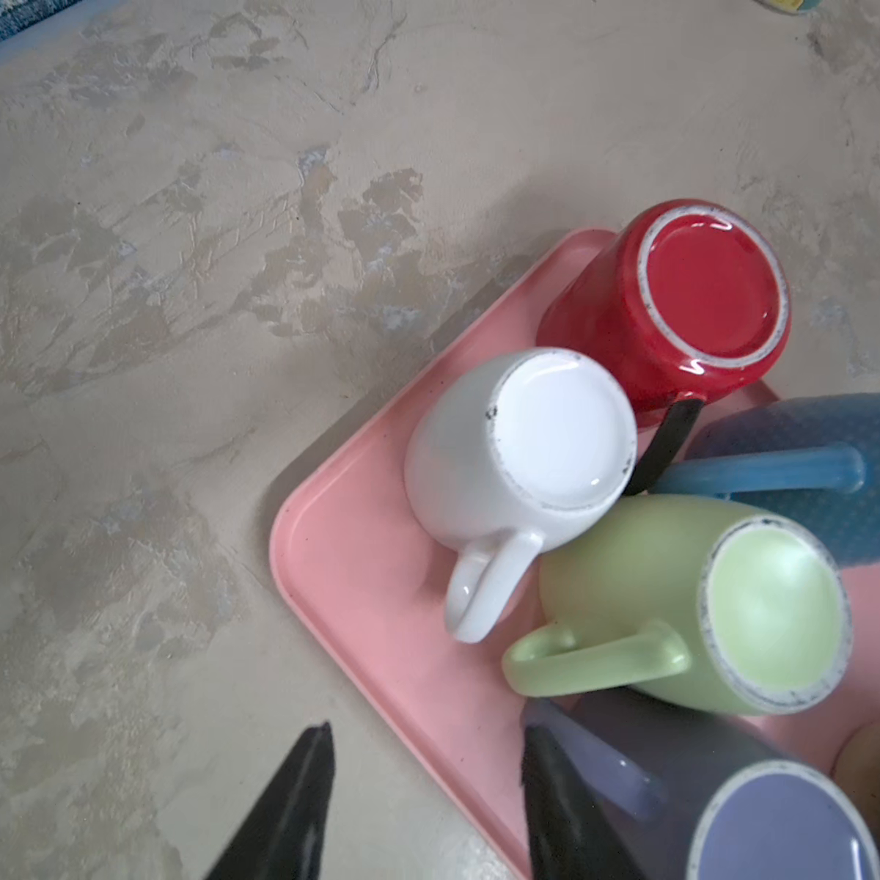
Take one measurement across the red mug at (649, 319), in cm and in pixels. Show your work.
Physical span ≈ 7.8 cm
Endpoints: (592, 260), (724, 396)
Span in pixels = √((724 − 592)² + (396 − 260)²) = 190 px
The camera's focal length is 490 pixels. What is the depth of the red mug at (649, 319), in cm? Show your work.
Distance = focal length × physical span / span in pixels = 490 × 7.8 / 190 = 20.1 cm
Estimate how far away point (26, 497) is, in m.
0.228
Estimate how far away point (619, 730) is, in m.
0.206
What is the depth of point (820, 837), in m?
0.166
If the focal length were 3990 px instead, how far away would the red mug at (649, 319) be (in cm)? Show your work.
Distance = focal length × physical span / span in pixels = 3990 × 7.8 / 190 = 163.8 cm
